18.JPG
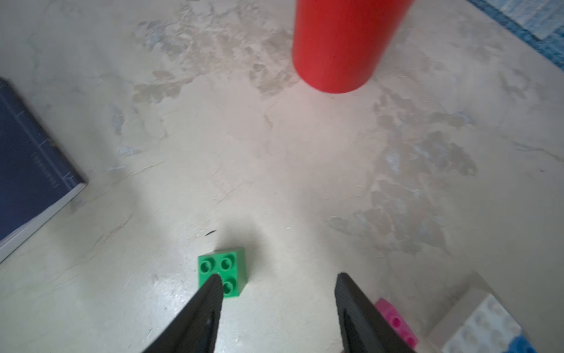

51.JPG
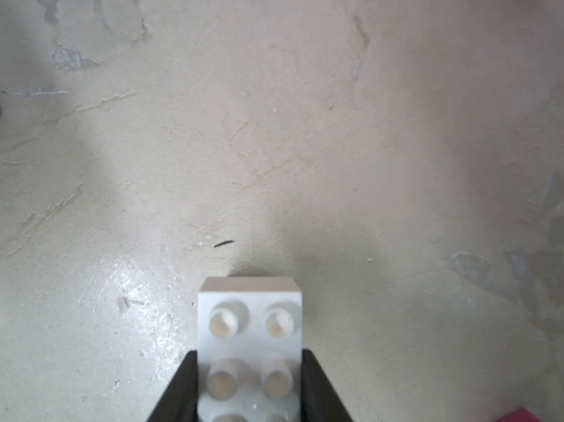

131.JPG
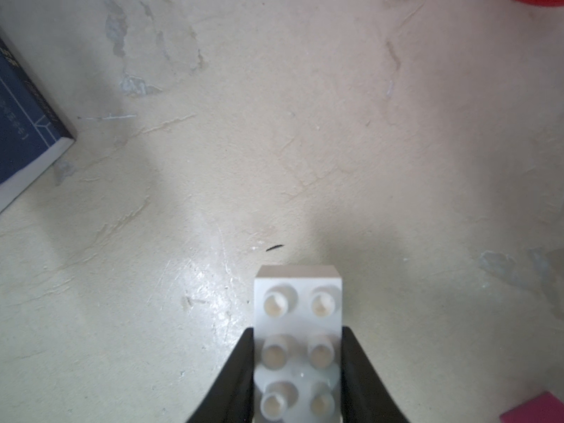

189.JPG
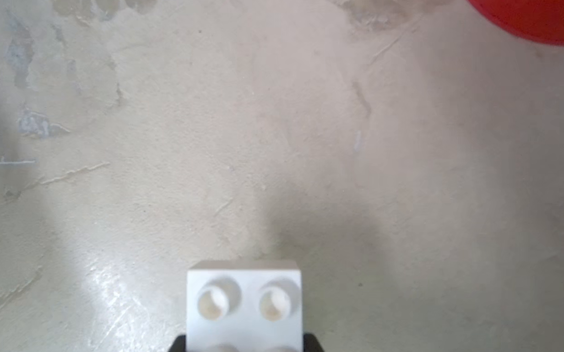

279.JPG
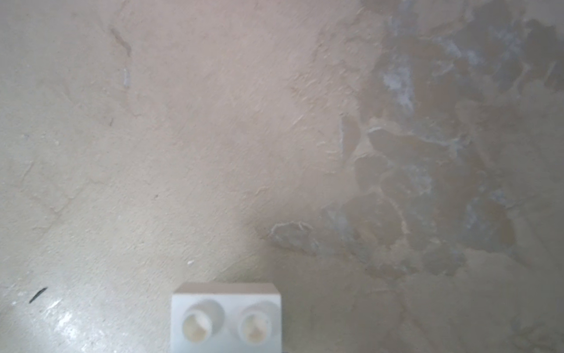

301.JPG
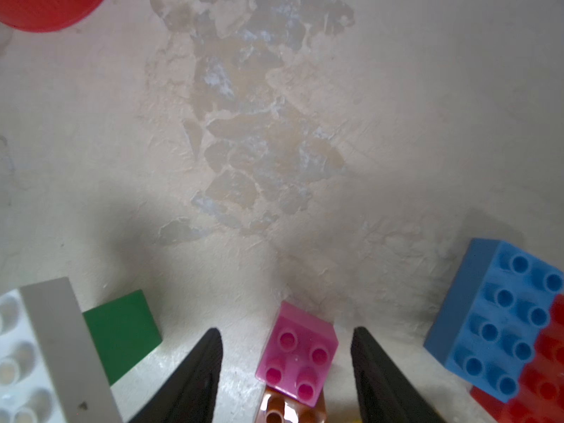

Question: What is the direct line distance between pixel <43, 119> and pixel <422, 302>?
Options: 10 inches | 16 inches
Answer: 10 inches

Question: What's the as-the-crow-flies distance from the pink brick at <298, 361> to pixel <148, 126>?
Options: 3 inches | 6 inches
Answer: 6 inches

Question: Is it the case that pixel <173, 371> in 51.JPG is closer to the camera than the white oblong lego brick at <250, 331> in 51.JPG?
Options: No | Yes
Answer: No

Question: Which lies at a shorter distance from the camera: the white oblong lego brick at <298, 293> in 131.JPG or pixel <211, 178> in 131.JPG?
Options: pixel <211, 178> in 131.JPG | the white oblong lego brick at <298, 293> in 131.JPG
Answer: the white oblong lego brick at <298, 293> in 131.JPG

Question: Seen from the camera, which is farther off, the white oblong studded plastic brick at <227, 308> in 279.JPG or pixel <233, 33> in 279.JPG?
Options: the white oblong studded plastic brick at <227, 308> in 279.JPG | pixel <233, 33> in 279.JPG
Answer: pixel <233, 33> in 279.JPG

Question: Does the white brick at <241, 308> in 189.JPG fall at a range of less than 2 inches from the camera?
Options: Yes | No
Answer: No

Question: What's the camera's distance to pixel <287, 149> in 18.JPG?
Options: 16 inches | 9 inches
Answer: 9 inches

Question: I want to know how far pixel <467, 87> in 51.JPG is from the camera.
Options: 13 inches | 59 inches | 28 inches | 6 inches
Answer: 6 inches

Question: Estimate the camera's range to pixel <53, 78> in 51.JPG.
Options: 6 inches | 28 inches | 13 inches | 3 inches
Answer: 6 inches

